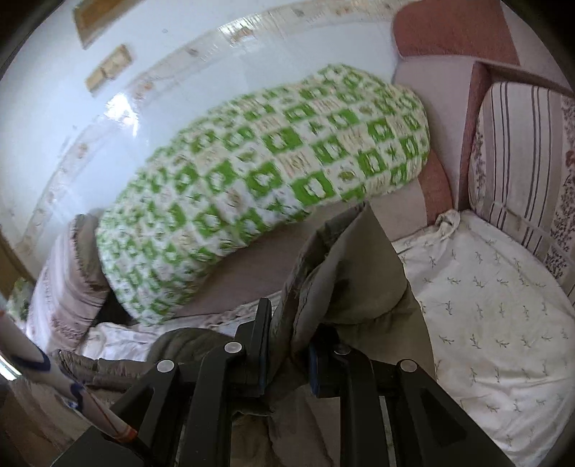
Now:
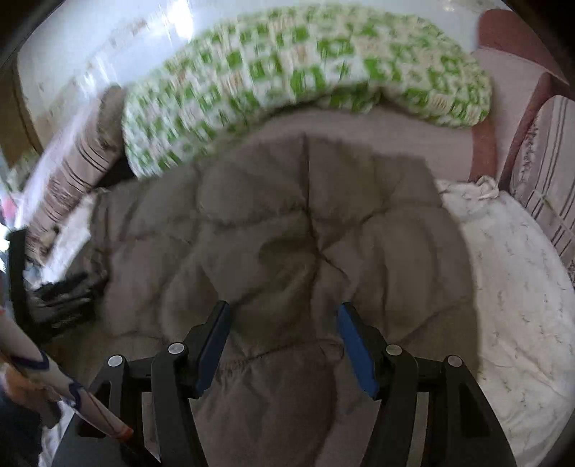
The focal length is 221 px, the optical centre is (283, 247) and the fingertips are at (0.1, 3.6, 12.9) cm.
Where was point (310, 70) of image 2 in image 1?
[248, 214]
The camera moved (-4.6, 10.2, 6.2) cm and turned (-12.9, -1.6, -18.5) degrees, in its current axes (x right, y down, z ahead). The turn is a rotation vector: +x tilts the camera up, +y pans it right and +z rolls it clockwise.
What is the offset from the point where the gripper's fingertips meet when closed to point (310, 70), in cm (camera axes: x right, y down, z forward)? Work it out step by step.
Same point in image 1: (248, 214)
Lens distortion: too large to triangulate
Depth by eye: about 20.5 cm
Right of the camera: about 3.3 cm
Down from the camera: about -21.6 cm
Offset = (right, down, depth) - fingertips = (3.3, -21.6, 20.5) - (0.1, 3.6, 12.9) = (3.2, -25.2, 7.6) cm
If I closed now, would that point be between the fingertips? no
